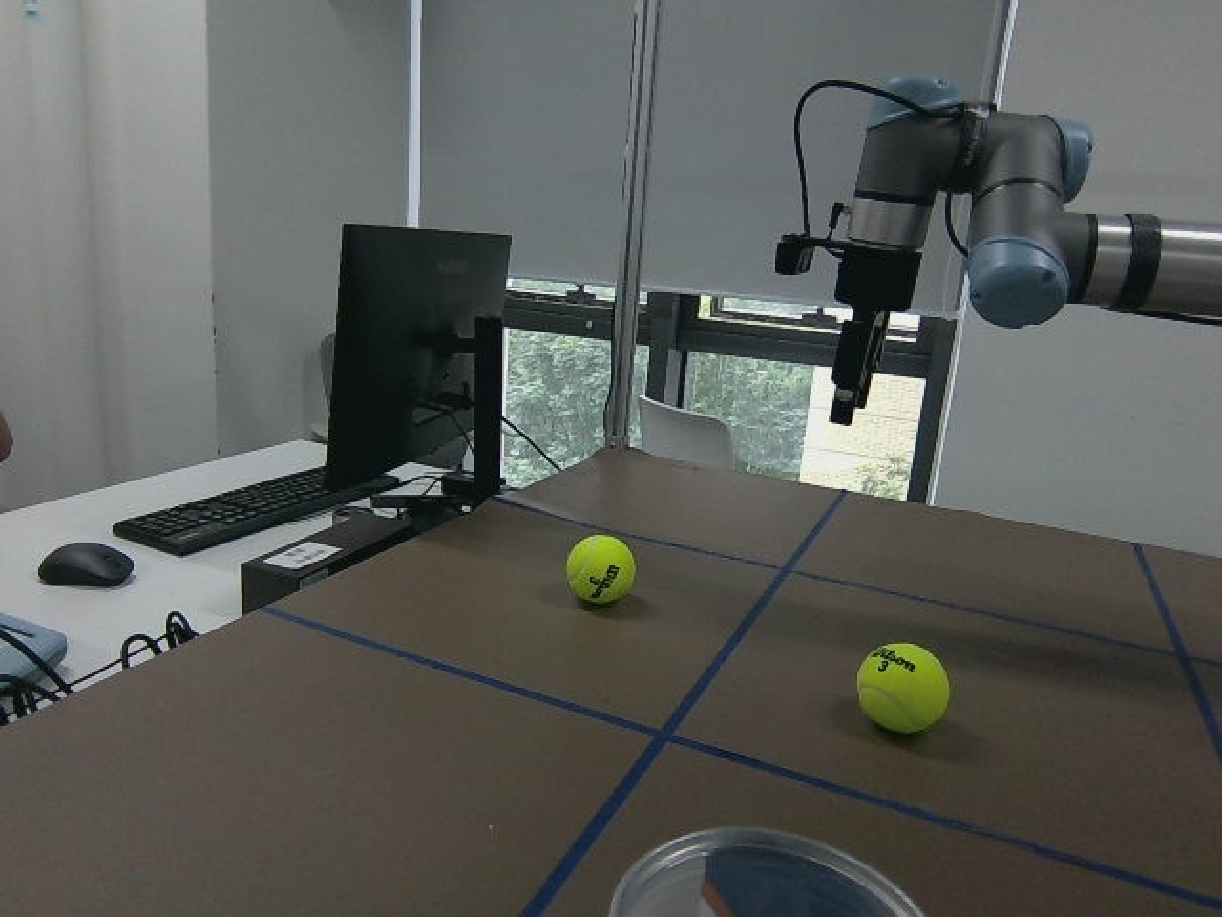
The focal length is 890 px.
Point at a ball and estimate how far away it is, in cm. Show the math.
Location: (902, 677)
Endpoints: (858, 688), (949, 688)
Span in the image = 949 - 858 = 91 px
Real span ≈ 6.8 cm
Depth = focal length * real span / span in the image = 890 * 6.8 / 91 = 66.5 cm
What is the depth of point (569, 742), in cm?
64.2
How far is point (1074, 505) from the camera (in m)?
2.308
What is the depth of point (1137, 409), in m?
2.216
